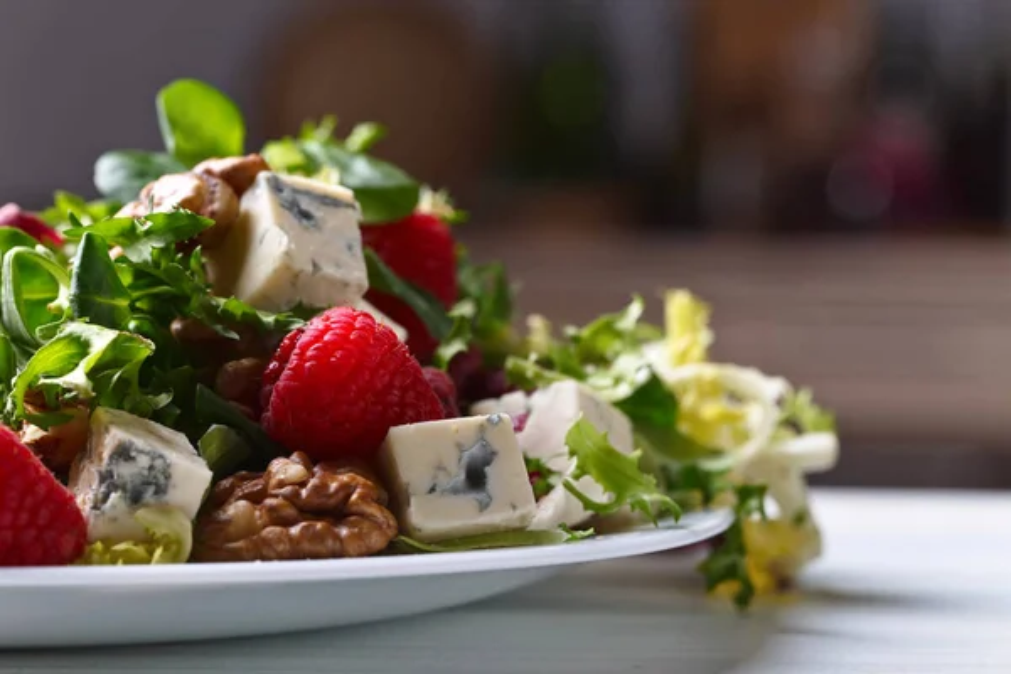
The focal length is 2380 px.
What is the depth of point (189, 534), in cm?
32.2
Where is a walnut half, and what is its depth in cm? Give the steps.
Pixel: (295, 514)
Endpoints: (197, 523), (391, 513)
Span in the image = sqrt((391 - 197)^2 + (523 - 513)^2) = 194 px
Actual span: about 2.7 cm
Distance from the camera = focal length * actual span / span in the image = 2380 * 2.7 / 194 = 33.1 cm
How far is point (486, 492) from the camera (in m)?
0.339
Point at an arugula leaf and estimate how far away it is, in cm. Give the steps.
Pixel: (491, 541)
Endpoints: (391, 548), (592, 534)
Span in the image = sqrt((592 - 391)^2 + (548 - 534)^2) = 201 px
Actual span: about 2.9 cm
Distance from the camera = focal length * actual span / span in the image = 2380 * 2.9 / 201 = 34.3 cm
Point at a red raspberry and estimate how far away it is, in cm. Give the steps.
Pixel: (342, 386)
Endpoints: (263, 400), (423, 374)
Span in the image = sqrt((423 - 263)^2 + (400 - 374)^2) = 162 px
Actual span: about 2.3 cm
Distance from the camera = focal length * actual span / span in the image = 2380 * 2.3 / 162 = 33.8 cm
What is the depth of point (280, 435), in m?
0.347
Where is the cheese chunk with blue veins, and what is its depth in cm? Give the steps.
Pixel: (292, 246)
Endpoints: (208, 263), (361, 235)
Span in the image = sqrt((361 - 208)^2 + (263 - 235)^2) = 156 px
Actual span: about 2.4 cm
Distance from the camera = focal length * actual span / span in the image = 2380 * 2.4 / 156 = 36.6 cm
